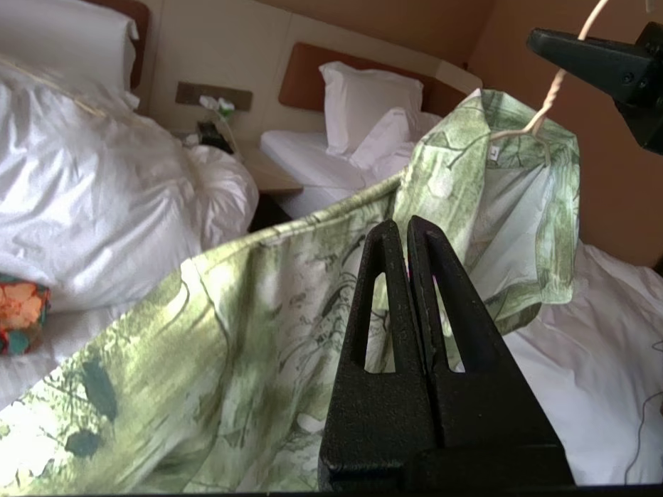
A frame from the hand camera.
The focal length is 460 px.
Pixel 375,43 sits 7.7 feet from the camera.
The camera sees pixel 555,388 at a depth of 4.1 feet.
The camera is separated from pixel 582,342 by 4.4 feet.
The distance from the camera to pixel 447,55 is 8.8 feet.
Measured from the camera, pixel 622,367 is 4.2 feet away.
